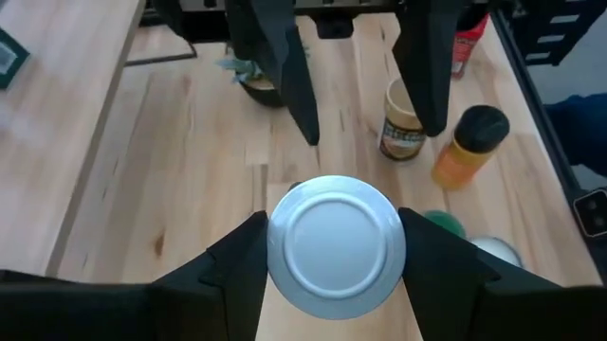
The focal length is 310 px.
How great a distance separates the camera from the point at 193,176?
0.43 meters

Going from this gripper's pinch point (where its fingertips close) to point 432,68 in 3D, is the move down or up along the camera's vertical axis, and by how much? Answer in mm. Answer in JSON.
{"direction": "up", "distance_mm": 68}

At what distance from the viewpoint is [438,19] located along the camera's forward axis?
0.14 metres

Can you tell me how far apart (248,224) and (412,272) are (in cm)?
5.0

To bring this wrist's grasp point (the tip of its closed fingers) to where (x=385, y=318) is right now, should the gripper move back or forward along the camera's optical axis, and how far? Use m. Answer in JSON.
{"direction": "forward", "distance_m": 0.216}

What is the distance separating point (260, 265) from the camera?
8.6cm

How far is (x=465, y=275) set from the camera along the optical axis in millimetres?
64

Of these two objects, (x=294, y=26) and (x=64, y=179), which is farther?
(x=64, y=179)

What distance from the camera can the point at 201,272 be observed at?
6.4 centimetres

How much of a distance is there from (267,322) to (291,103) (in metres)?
0.28

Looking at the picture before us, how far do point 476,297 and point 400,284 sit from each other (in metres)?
0.30

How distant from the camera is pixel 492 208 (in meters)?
0.37

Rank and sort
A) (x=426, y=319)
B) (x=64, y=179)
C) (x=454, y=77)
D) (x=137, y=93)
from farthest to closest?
(x=137, y=93), (x=454, y=77), (x=64, y=179), (x=426, y=319)

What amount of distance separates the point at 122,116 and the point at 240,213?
0.27m

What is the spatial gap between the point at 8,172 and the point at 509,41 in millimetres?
666

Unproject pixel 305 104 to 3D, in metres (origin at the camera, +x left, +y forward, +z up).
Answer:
(0.000, 0.135, 0.030)

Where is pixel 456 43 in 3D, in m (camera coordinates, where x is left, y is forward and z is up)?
(-0.200, 0.405, 0.174)

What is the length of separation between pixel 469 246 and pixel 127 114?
0.55m

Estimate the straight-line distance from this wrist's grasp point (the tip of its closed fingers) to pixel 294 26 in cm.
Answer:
9.0

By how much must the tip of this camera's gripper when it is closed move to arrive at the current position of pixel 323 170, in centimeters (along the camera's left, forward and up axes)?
(-1.4, 30.3, 2.4)

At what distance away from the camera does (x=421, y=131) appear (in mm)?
333

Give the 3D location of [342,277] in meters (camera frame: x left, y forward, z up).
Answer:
(-0.011, 0.092, -0.031)

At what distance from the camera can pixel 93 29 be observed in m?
0.36

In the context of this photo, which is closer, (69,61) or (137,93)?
(69,61)

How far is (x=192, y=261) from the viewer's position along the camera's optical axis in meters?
0.07

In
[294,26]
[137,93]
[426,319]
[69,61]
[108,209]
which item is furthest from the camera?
[137,93]
